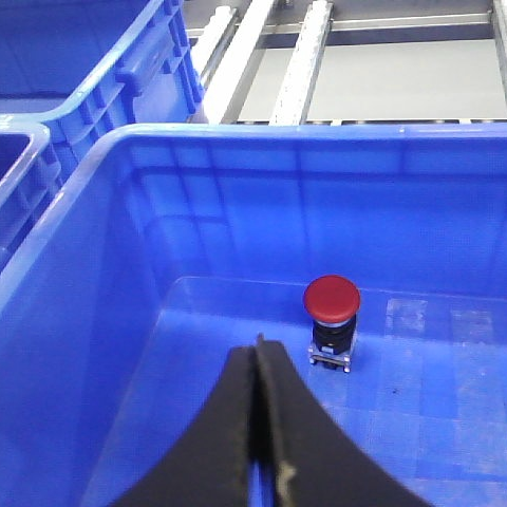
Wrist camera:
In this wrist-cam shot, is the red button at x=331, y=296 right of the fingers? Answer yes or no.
Yes

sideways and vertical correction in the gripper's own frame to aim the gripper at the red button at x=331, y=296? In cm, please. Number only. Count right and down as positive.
5.5, 8.7

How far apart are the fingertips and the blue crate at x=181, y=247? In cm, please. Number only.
33.8

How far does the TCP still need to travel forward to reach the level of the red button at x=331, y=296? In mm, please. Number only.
217

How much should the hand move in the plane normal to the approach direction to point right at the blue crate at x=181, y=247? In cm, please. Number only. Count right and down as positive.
-5.9, 9.1

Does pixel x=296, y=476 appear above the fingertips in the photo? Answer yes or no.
No

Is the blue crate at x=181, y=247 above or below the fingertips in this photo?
Above

